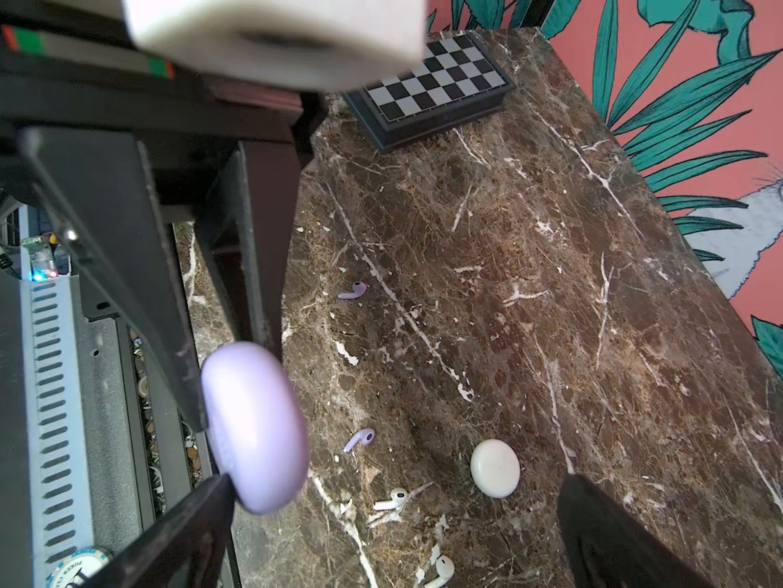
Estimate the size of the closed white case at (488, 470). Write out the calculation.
Actual size: about 5.1 cm
Endpoints: (472, 479), (517, 457)
Apparent size = sqrt((517 - 472)^2 + (479 - 457)^2) = 50 px
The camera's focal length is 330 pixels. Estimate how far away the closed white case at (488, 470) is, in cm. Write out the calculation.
Distance from the camera = focal length * actual size / apparent size = 330 * 5.1 / 50 = 33.7 cm
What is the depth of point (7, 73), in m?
0.067
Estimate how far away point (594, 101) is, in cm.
63.3
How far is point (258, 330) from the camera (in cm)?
11.2
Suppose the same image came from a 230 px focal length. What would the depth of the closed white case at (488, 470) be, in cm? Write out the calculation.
Distance from the camera = focal length * actual size / apparent size = 230 * 5.1 / 50 = 23.5 cm
